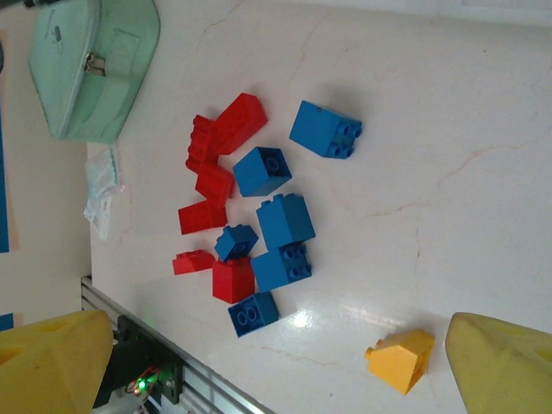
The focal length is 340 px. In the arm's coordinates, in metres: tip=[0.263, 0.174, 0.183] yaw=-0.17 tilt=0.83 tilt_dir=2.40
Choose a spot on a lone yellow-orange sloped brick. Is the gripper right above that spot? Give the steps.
Lone yellow-orange sloped brick: at (399, 360)
Where the gripper would land: (456, 248)
Gap right in the picture ≈ -0.023 m
Gap up in the picture ≈ -0.072 m
Picture right, in the arm's axes = (cos(yaw), sin(yaw)) = (cos(-0.17), sin(-0.17)) = (0.986, -0.169)
Picture up, in the arm's axes = (-sin(yaw), cos(yaw)) = (0.169, 0.986)
Move = gap right · picture right + gap up · picture up = -0.023 · (0.986, -0.169) + (-0.072) · (0.169, 0.986) = (-0.035, -0.067) m
Goal = tip + move = (0.263, 0.174) + (-0.035, -0.067) = (0.228, 0.107) m
Distance to move = √((-0.035)² + (-0.067)²) = 0.076 m
Lined up (within 0.02 m)? 0.076 ≥ 0.02, so no
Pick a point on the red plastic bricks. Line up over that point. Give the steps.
Red plastic bricks: at (216, 185)
Where the gripper would land: (456, 248)
Gap right in the picture ≈ -0.227 m
Gap up in the picture ≈ 0.041 m
Picture right, in the arm's axes = (cos(yaw), sin(yaw)) = (cos(-0.17), sin(-0.17)) = (0.986, -0.169)
Picture up, in the arm's axes = (-sin(yaw), cos(yaw)) = (0.169, 0.986)
Move = gap right · picture right + gap up · picture up = -0.227 · (0.986, -0.169) + 0.041 · (0.169, 0.986) = (-0.217, 0.079) m
Goal = tip + move = (0.263, 0.174) + (-0.217, 0.079) = (0.046, 0.253) m
Distance to move = √((-0.217)² + 0.079²) = 0.231 m
Already lined up (within 0.02 m)? 0.231 ≥ 0.02, so no
